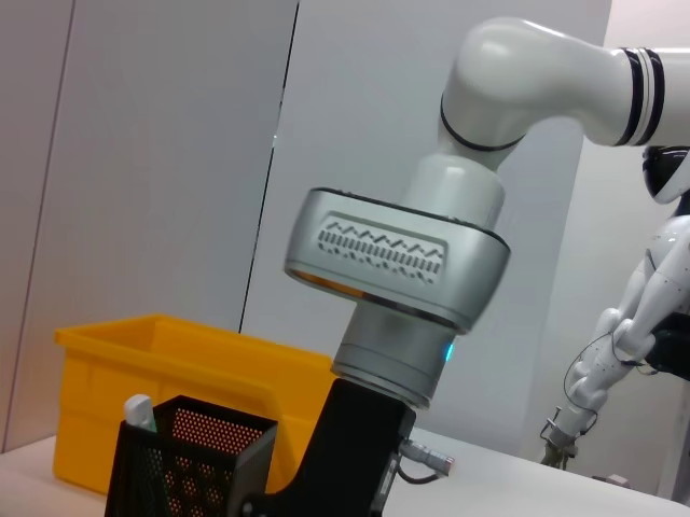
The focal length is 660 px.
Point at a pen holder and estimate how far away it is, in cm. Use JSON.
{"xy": [193, 462], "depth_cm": 36.1}
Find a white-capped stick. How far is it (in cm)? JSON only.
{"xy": [140, 411], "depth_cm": 37.3}
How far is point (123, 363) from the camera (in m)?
0.491
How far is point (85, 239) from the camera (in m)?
0.598
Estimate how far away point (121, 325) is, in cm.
57.4
